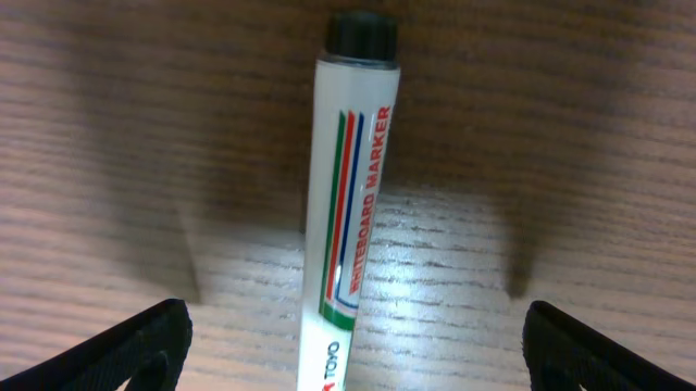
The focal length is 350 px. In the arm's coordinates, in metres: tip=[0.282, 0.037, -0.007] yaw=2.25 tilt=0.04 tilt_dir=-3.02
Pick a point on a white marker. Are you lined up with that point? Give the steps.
White marker: at (356, 82)
Going straight down, the gripper lands at: (346, 321)
Error right in the image ≈ 0.001 m
Error up in the image ≈ 0.062 m
Image right, in the arm's axes = (cos(yaw), sin(yaw)) = (cos(2.25), sin(2.25)) = (-0.628, 0.778)
Image up, in the arm's axes = (-sin(yaw), cos(yaw)) = (-0.778, -0.628)
Move = error right × image right + error up × image up = 0.001 × (-0.628, 0.778) + 0.062 × (-0.778, -0.628) = (-0.049, -0.038) m
Goal = tip + move = (0.282, 0.037) + (-0.049, -0.038) = (0.233, -0.001) m
Length of the move = √((-0.049)² + (-0.038)²) = 0.062 m
Lined up (within 0.02 m)? 0.062 ≥ 0.02, so no
